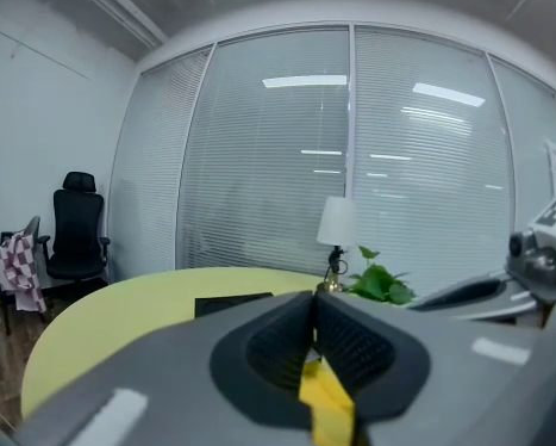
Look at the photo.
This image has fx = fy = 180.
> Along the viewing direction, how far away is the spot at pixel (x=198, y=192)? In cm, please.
I'd say 112.5 cm.
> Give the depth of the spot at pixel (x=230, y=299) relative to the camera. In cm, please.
Depth: 44.2 cm.
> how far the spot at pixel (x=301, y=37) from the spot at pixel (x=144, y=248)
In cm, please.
Somewhere around 195.5 cm.
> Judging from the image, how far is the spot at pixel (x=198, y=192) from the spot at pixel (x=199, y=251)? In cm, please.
Estimated: 37.0 cm.
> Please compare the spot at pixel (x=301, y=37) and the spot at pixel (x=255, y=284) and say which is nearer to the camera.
Should be the spot at pixel (x=255, y=284).
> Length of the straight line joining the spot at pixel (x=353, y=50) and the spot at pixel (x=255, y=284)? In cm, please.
145.1 cm
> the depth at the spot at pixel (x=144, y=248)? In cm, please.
It's about 129.9 cm away.
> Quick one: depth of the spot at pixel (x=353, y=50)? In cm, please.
I'd say 77.3 cm.
